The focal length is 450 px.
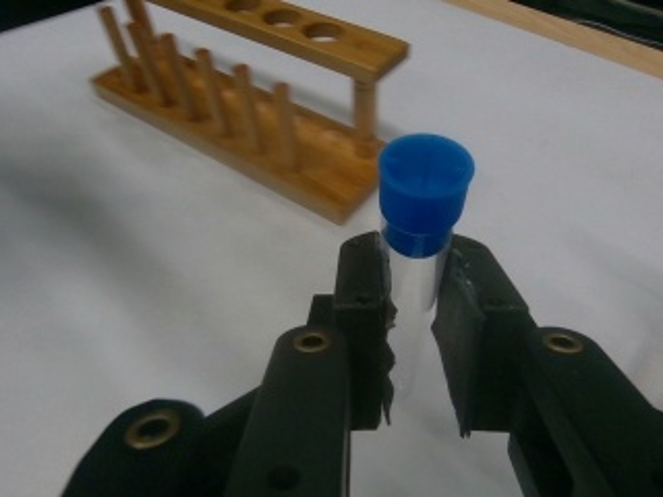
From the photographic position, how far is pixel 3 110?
1.182 feet

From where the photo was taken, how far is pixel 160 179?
0.998 ft

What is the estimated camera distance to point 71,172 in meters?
0.311

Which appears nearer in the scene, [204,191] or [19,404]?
[19,404]

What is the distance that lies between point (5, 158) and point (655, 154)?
0.453 m

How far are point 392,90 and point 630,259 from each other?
0.217 m

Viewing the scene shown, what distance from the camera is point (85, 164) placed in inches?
12.49

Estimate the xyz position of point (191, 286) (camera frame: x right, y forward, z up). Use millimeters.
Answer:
(-75, 248, -21)

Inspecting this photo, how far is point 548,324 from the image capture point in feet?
0.726

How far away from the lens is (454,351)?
8.7 cm

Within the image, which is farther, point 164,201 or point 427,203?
point 164,201

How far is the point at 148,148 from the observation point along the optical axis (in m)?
0.326

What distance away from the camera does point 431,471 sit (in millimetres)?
183

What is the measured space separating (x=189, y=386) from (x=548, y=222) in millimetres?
219

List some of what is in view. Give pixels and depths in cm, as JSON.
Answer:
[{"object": "white counter", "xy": [83, 257], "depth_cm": 26.4}]

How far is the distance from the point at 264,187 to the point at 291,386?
0.799 ft

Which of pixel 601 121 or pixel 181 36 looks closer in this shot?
pixel 601 121

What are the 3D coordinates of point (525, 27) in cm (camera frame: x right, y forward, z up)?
(20.7, 46.4, 23.6)
